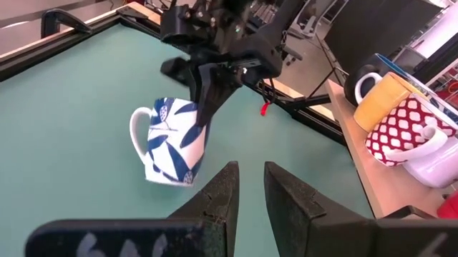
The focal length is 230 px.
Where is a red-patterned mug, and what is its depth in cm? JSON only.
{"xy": [411, 133], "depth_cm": 34.1}
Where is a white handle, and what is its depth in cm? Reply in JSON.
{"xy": [373, 75], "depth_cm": 46.5}
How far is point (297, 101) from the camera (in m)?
0.667
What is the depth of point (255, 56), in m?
0.254
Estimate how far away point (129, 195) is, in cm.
30.3
